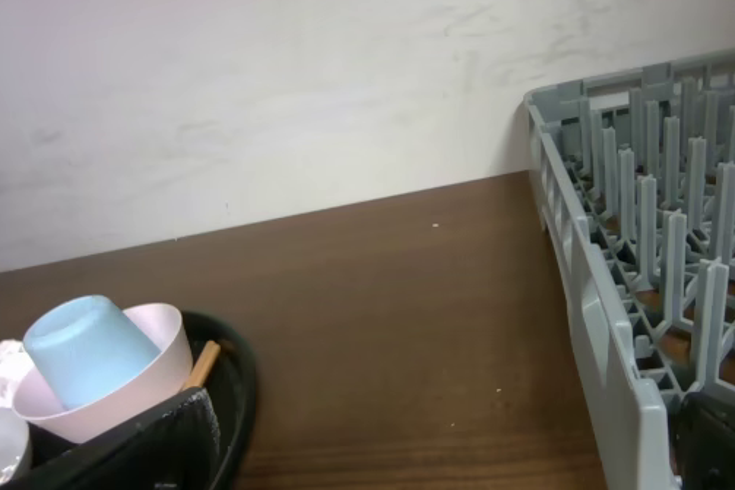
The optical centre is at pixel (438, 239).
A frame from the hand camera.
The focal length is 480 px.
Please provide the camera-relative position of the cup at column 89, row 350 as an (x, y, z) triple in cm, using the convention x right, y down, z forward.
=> (-24.2, 7.7, 32.6)
